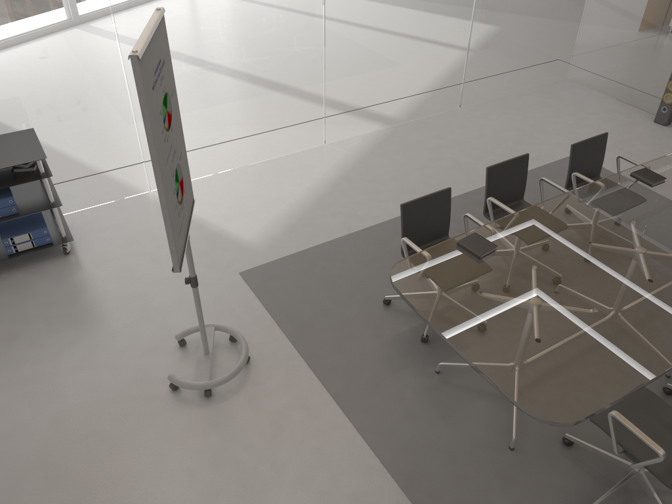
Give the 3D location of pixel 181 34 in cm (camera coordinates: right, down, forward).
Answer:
(-127, -179, 478)

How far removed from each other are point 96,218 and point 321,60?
100 inches

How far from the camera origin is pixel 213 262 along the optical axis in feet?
14.9

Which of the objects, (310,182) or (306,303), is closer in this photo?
(306,303)

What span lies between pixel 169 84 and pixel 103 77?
220cm

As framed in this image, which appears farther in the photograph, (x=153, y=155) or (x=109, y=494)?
(x=109, y=494)

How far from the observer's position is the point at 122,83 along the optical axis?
4.74 meters

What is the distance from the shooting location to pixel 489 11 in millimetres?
6415

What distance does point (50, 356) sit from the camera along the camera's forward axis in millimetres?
3764

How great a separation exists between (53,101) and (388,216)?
285 cm

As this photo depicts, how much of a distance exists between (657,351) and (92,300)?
360 centimetres

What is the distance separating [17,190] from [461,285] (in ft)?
11.4

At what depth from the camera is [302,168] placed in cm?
576

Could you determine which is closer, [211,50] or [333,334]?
[333,334]

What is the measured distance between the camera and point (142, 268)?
177 inches

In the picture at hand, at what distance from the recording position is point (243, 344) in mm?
3715

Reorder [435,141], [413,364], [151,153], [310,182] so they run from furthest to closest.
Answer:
[435,141] > [310,182] > [413,364] > [151,153]

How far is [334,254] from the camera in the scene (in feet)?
15.2

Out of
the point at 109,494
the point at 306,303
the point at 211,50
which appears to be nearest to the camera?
the point at 109,494

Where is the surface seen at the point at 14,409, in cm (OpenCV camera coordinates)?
(-190, 93, 343)

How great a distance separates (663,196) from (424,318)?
2.17 m

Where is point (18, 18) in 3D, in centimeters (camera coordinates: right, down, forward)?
(-225, -165, 413)

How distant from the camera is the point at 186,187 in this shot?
10.3ft
